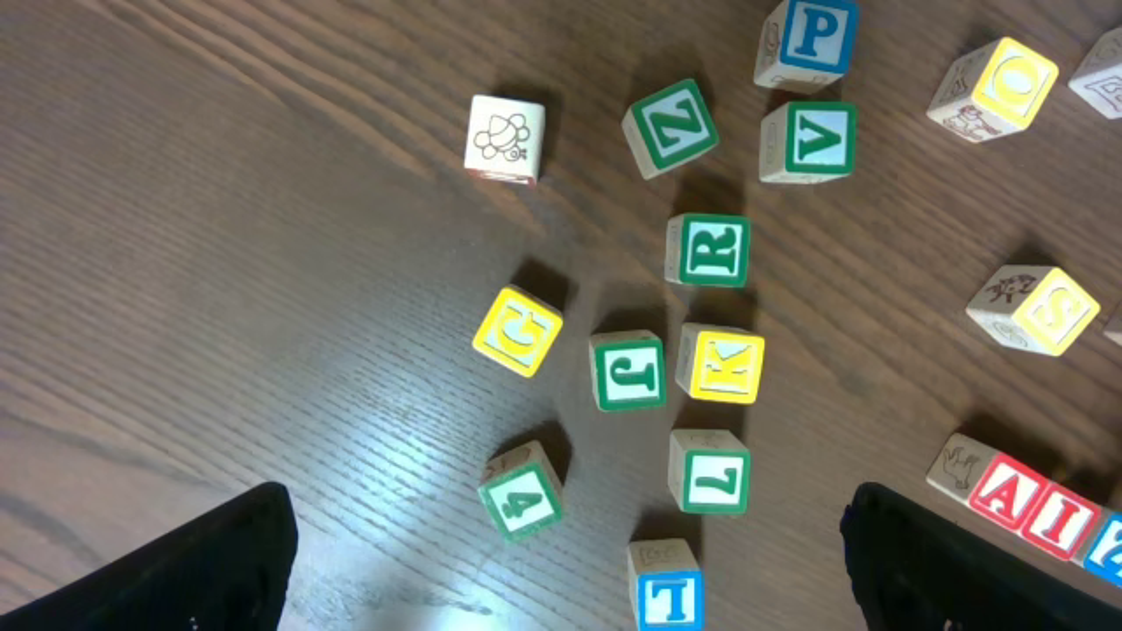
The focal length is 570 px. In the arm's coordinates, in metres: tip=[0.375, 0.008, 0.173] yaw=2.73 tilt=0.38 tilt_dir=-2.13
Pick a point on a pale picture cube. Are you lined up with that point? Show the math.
Pale picture cube: at (509, 121)
Going straight down, the gripper lands at: (542, 366)
Gap right in the picture ≈ -0.014 m
Gap up in the picture ≈ 0.103 m
Picture right, in the arm's axes = (cos(yaw), sin(yaw)) = (cos(2.73), sin(2.73)) = (-0.916, 0.400)
Picture up, in the arm's axes = (-sin(yaw), cos(yaw)) = (-0.400, -0.916)
Move = gap right · picture right + gap up · picture up = -0.014 · (-0.916, 0.400) + 0.103 · (-0.400, -0.916) = (-0.028, -0.100) m
Target = tip + move = (0.375, 0.008) + (-0.028, -0.100) = (0.347, -0.092) m
Distance to move = √((-0.028)² + (-0.100)²) = 0.104 m
Lined up (within 0.02 m)? 0.104 ≥ 0.02, so no
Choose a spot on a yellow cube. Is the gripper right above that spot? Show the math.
Yellow cube: at (519, 326)
Going straight down, the gripper lands at: (542, 366)
Gap right in the picture ≈ -0.010 m
Gap up in the picture ≈ 0.018 m
Picture right, in the arm's axes = (cos(yaw), sin(yaw)) = (cos(2.73), sin(2.73)) = (-0.916, 0.400)
Picture up, in the arm's axes = (-sin(yaw), cos(yaw)) = (-0.400, -0.916)
Move = gap right · picture right + gap up · picture up = -0.010 · (-0.916, 0.400) + 0.018 · (-0.400, -0.916) = (0.002, -0.020) m
Target = tip + move = (0.375, 0.008) + (0.002, -0.020) = (0.377, -0.012) m
Distance to move = √(0.002² + (-0.020)²) = 0.02010 m
Lined up (within 0.02 m)? 0.02010 ≥ 0.02, so no
